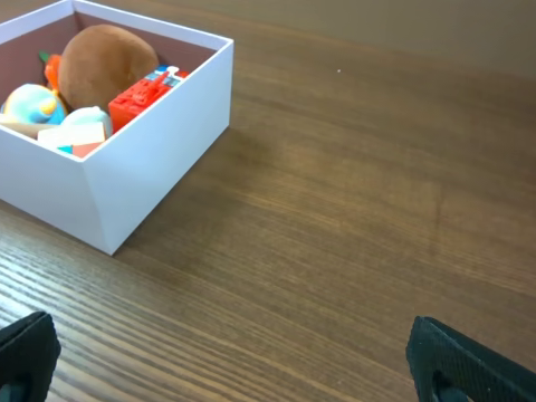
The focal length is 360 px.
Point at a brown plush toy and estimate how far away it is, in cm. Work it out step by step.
Location: (109, 59)
Edges: (63, 96), (134, 35)
Apparent size = sqrt((134 - 63)^2 + (96 - 35)^2) = 94 px
True size: about 8.5 cm
Depth = focal length * true size / apparent size = 360 * 8.5 / 94 = 32.6 cm
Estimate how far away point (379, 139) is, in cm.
38.4
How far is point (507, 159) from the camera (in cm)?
37.3
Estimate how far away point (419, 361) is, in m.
0.090
